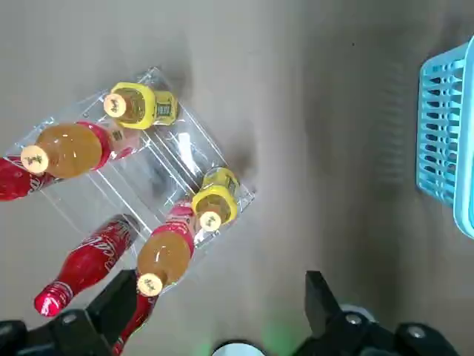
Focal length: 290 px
Prompt: What is the direct line distance between the cola at (89, 261) and the bottle tray at (171, 159), in cm? Answer in JSON.
Response: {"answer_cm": 28.7}

Prompt: Let's figure out how wide the cola is. Report lengths in cm. Answer in JSON.
Response: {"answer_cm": 4.8}

Prompt: Estimate the distance between the camera and the cola. Report lengths in cm. Answer in JSON.
Response: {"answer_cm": 33.4}

